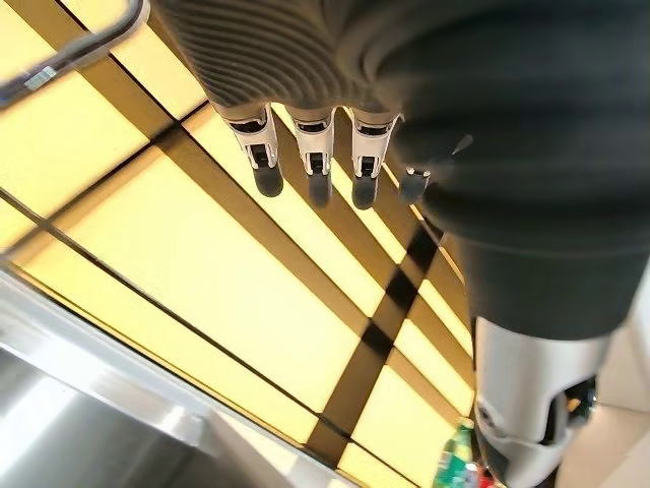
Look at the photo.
**How far off is point column 429, row 185 from whoever took this picture, in cm?**
6.6

**Is point column 611, row 38 farther from the camera than point column 510, row 399?**
no

**depth from camera for point column 621, row 123
Report lengths in cm.**
4.3

